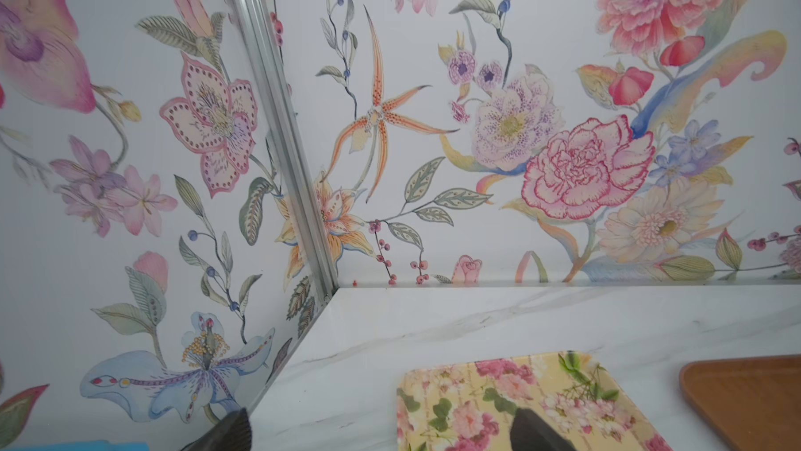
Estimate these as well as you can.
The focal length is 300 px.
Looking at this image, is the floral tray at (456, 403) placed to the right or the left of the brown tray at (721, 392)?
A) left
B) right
A)
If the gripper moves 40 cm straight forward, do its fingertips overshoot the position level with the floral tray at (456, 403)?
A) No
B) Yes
B)
